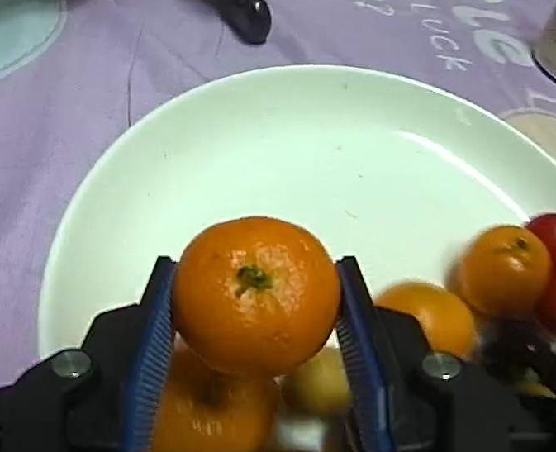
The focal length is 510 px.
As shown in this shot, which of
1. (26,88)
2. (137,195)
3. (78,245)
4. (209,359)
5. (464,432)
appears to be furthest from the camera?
(26,88)

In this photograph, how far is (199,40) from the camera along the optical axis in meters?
0.299

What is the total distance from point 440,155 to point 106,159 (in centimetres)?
16.6

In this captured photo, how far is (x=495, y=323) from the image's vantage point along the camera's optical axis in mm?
192

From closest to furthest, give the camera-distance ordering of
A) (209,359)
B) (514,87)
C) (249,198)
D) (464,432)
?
(464,432)
(209,359)
(249,198)
(514,87)

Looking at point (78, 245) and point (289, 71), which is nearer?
point (78, 245)

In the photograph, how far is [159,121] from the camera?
0.654 feet

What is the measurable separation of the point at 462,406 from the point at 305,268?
4.6cm

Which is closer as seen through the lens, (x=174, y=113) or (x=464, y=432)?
(x=464, y=432)

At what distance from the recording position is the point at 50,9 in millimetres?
283

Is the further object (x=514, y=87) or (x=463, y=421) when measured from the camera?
(x=514, y=87)

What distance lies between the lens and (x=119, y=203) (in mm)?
182

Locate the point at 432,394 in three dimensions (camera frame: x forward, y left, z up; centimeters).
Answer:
(7.8, -2.5, -2.8)

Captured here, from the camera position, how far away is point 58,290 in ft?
0.491

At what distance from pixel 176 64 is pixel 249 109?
82 millimetres

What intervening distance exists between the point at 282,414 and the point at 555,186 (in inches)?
7.06

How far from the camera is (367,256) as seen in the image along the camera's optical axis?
219 mm

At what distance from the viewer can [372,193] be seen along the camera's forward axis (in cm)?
24.0

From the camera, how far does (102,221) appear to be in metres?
0.174

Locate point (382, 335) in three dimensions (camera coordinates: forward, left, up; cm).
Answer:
(9.4, -2.0, -2.1)

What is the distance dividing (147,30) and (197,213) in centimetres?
15.1

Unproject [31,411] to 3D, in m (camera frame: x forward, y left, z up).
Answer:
(0.068, 0.037, -0.030)

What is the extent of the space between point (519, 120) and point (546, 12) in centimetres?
22.3
